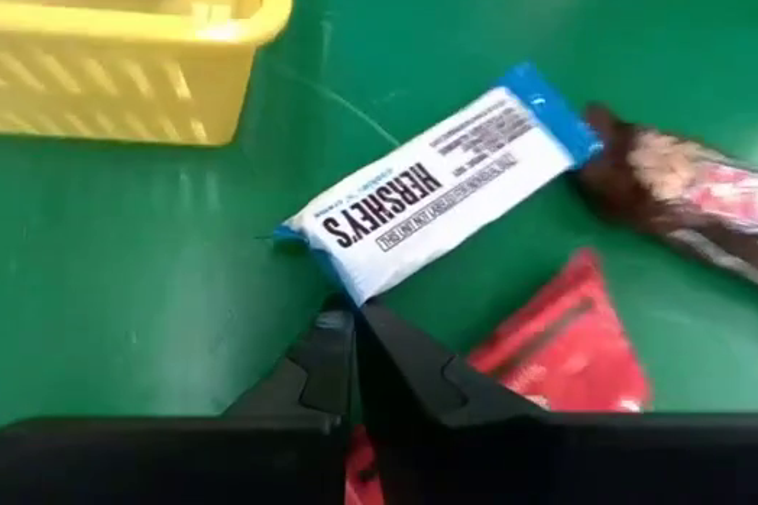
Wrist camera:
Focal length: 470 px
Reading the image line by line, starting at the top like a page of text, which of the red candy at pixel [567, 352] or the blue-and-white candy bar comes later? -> The red candy
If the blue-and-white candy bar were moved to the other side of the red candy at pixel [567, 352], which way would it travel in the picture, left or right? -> Right
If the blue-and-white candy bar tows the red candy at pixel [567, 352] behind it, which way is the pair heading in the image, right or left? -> Left
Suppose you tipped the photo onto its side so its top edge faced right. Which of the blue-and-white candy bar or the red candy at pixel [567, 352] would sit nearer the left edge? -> The red candy
